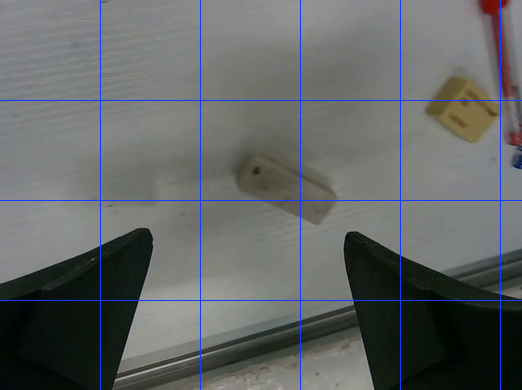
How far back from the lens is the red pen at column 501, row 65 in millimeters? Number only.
162
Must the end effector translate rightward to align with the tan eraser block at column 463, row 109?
yes
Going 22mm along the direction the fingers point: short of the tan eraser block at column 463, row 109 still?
yes
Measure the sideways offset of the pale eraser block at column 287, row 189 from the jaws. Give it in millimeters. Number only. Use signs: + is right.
21
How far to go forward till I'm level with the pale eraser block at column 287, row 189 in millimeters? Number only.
27
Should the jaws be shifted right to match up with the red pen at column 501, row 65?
yes
